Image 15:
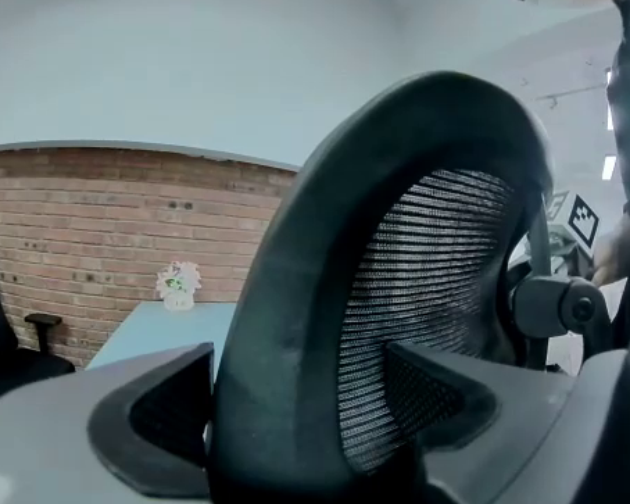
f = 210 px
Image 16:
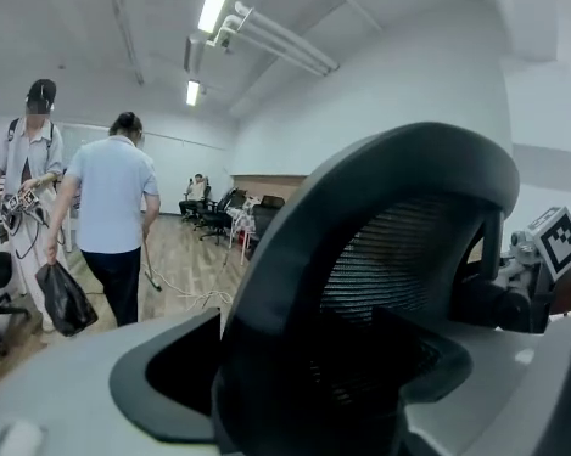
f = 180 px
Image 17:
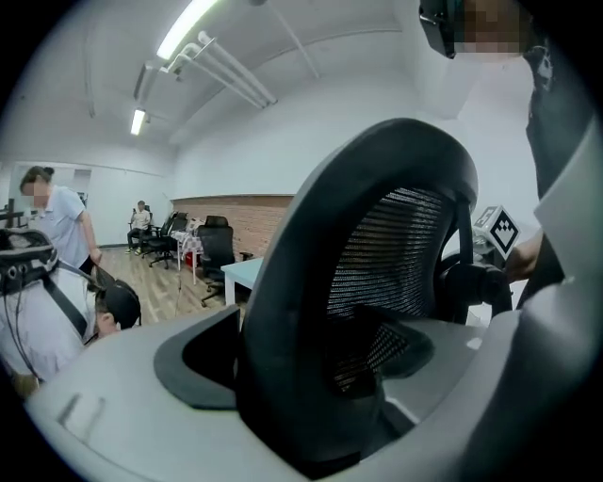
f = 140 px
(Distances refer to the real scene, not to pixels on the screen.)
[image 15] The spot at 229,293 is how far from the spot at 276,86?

1058 millimetres or so.

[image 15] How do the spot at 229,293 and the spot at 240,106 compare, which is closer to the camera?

Closer: the spot at 240,106

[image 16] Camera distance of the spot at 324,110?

About 1942 millimetres from the camera.

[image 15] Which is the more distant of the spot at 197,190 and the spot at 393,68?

The spot at 393,68 sits farther back.

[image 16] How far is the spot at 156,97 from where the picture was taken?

It's roughly 3340 millimetres from the lens.

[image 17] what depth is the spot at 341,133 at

I'd say 1223 millimetres.

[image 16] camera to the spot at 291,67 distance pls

2283 millimetres, roughly.

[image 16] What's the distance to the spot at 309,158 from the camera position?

I'd say 2152 millimetres.

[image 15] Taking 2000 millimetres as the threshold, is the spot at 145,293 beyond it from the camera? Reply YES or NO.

NO

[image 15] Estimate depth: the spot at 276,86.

It's 849 millimetres away.

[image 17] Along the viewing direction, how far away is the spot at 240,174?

The camera is 1873 millimetres from the spot at 240,174.

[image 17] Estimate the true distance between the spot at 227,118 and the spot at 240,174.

About 1417 millimetres.

